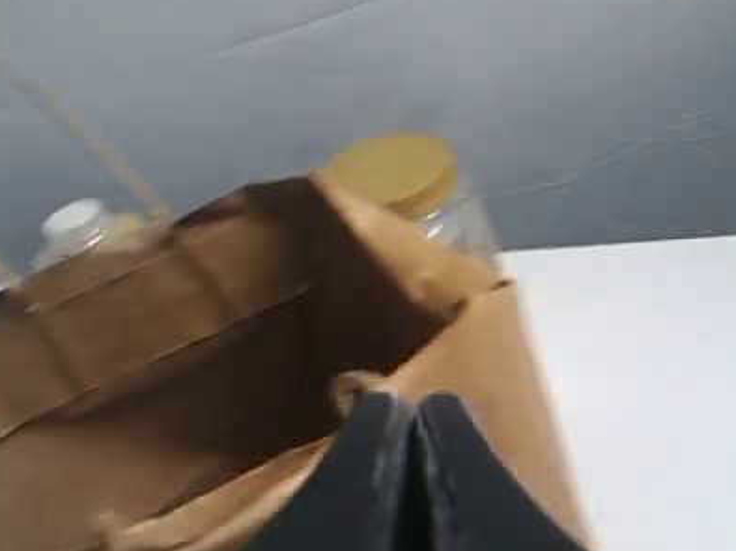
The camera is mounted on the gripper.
Camera-to-spot at (146, 53) range in meters? 1.022
Camera-to-spot at (671, 398) range in meters? 0.581
Camera-to-spot at (23, 64) range in meters? 1.063
Camera-to-spot at (684, 325) range in meters? 0.629
Camera-to-spot at (122, 64) range in meters? 1.037
Camera-to-spot at (538, 60) range in meters? 0.927
